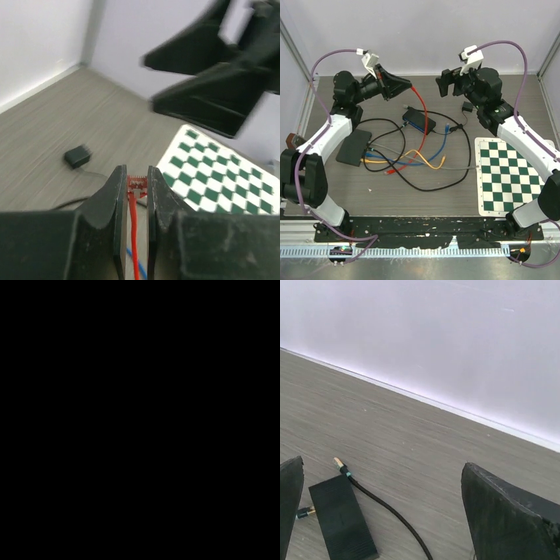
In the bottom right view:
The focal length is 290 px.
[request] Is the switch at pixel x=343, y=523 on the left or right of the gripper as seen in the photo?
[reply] Left.
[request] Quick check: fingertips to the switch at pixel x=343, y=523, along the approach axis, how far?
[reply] 8.7 centimetres.
